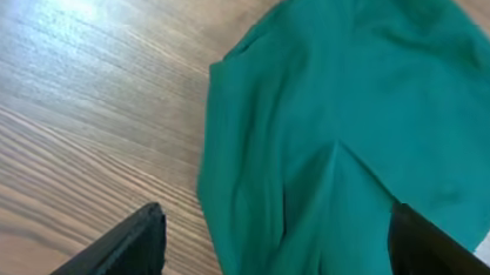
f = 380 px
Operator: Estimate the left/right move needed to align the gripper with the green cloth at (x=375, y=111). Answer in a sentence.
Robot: The lateral move that lines the hand up with the green cloth at (x=375, y=111) is 12.8cm right.
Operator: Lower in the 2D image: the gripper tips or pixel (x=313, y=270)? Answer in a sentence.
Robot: In the 2D image, pixel (x=313, y=270) appears lower than the gripper tips.
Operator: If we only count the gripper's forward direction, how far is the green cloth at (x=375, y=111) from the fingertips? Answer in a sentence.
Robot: The fingertips would draw even with the green cloth at (x=375, y=111) after a forward move of 37.8cm.
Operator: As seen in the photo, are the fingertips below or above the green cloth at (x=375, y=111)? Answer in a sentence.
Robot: In the photo, the fingertips are below the green cloth at (x=375, y=111).
